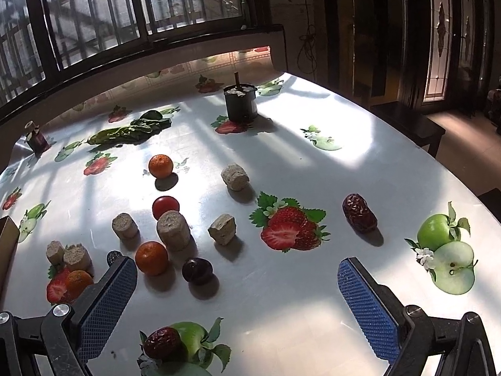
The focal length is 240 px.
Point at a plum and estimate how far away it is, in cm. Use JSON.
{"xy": [197, 270], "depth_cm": 19.7}
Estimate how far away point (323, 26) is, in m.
1.13
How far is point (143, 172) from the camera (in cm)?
35.9
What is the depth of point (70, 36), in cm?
96.8
